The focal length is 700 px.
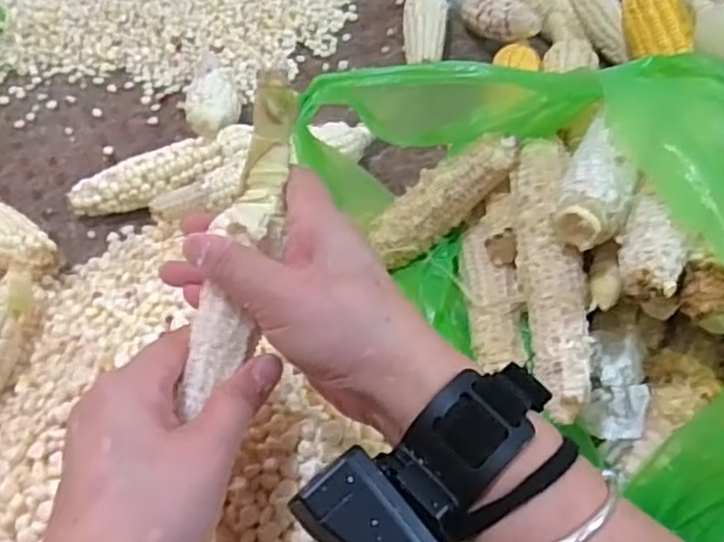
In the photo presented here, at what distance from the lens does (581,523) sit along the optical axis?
0.249 metres

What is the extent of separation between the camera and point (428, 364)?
270mm

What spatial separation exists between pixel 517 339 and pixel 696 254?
10.5 centimetres

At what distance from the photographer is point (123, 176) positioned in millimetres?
583

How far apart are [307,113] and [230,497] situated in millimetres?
215

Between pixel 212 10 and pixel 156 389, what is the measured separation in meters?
0.626

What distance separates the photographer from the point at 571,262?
0.364m

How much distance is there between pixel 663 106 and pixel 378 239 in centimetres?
18.6

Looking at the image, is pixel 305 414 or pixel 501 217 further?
pixel 501 217

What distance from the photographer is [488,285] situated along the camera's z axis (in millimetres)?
423

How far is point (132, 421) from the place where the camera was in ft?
0.896

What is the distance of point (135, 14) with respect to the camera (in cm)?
80.5

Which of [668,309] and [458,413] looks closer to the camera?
[458,413]

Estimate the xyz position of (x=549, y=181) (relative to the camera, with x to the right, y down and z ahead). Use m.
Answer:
(0.105, -0.050, 0.392)

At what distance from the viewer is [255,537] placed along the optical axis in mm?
344

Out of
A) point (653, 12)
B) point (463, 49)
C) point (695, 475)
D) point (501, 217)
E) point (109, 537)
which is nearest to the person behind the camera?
point (109, 537)

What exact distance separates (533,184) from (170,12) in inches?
22.40

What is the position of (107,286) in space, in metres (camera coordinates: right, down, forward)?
(-0.190, 0.011, 0.525)

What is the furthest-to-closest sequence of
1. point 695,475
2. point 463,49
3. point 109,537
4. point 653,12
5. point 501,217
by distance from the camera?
point 463,49, point 653,12, point 501,217, point 695,475, point 109,537

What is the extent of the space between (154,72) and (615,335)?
0.582m

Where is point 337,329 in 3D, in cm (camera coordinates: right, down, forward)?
(-0.9, 2.3, 27.6)

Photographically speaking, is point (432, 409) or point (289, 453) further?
point (289, 453)

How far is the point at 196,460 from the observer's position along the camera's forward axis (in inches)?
10.67
